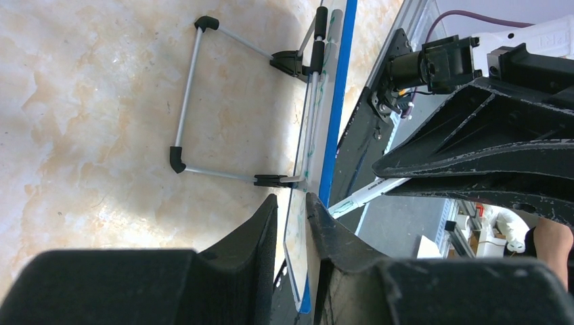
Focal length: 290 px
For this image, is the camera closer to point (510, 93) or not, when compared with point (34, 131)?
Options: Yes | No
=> Yes
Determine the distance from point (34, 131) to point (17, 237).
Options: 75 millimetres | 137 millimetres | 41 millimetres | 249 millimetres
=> 75 millimetres
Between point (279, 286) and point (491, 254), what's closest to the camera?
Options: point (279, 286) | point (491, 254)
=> point (279, 286)
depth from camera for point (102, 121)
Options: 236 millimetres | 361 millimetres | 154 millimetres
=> 236 millimetres
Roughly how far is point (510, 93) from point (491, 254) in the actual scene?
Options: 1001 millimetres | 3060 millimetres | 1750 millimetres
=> 1001 millimetres
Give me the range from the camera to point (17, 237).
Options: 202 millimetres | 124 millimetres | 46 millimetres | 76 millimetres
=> 202 millimetres
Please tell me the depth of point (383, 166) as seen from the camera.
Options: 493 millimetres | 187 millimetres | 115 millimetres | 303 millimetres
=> 187 millimetres
